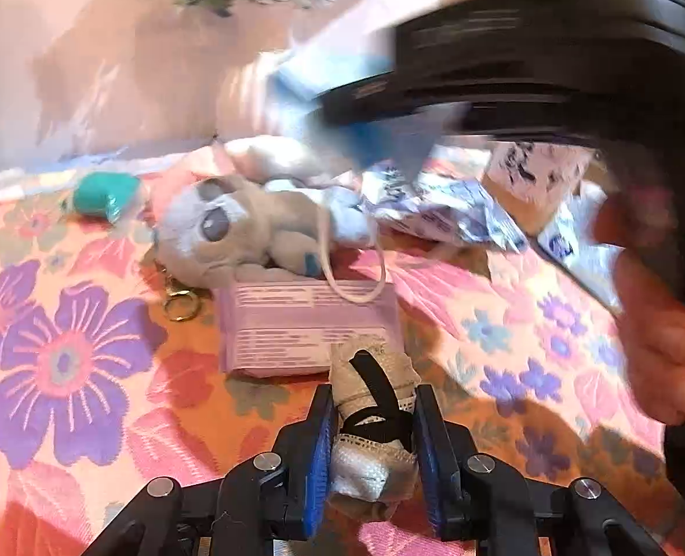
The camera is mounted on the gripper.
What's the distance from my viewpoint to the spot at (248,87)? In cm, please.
30.0 centimetres.

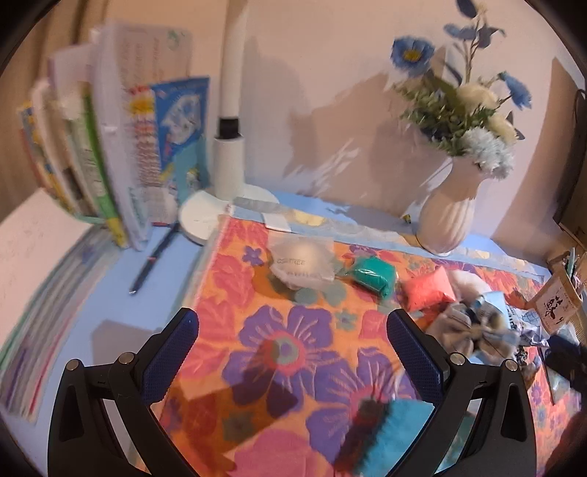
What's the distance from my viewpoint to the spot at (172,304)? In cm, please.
21.7 centimetres.

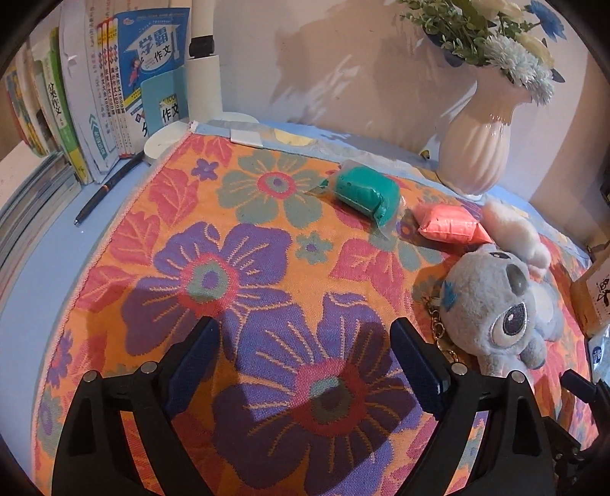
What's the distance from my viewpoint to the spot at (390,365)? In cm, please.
11.1 centimetres.

